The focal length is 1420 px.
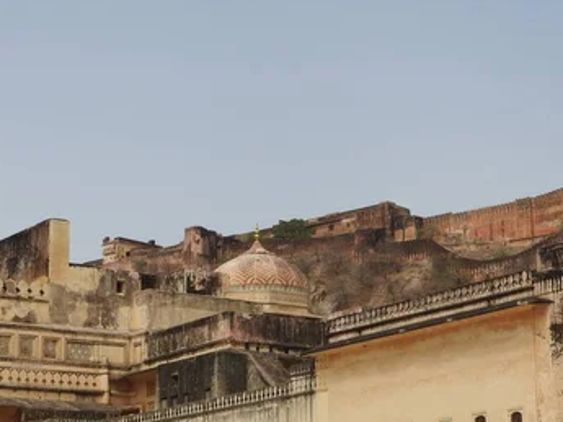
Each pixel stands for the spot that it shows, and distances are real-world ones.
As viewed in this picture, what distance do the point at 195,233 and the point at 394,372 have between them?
41.1 metres

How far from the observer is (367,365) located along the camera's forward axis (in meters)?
19.0

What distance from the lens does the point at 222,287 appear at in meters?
33.1

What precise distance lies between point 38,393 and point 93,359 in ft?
5.46

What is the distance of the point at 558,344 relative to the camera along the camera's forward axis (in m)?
16.2

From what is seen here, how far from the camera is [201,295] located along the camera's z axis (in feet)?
100

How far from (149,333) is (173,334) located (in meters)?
1.46

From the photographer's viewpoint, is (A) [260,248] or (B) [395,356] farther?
(A) [260,248]

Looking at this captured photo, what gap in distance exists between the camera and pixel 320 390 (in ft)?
65.3

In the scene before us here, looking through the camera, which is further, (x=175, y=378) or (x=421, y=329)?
(x=175, y=378)

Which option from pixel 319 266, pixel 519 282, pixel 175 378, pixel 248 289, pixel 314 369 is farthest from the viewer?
pixel 319 266

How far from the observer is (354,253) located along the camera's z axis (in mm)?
57586

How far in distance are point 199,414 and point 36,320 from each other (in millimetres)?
7434

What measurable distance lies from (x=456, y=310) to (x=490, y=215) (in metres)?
39.0

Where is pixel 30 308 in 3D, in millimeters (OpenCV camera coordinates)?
(-5073, 1978, 28703)

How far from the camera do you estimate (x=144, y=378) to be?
28979mm

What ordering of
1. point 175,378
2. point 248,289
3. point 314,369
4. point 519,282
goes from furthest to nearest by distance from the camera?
point 248,289, point 175,378, point 314,369, point 519,282

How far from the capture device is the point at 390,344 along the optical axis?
18625 mm

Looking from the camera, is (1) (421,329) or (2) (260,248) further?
(2) (260,248)

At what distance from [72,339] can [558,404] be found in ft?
48.4

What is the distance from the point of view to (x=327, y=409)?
775 inches

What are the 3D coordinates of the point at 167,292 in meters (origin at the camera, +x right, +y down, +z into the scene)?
(-2.42, 1.73, 30.02)

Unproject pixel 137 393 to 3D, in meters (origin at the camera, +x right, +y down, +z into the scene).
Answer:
(-2.96, 3.77, 29.23)
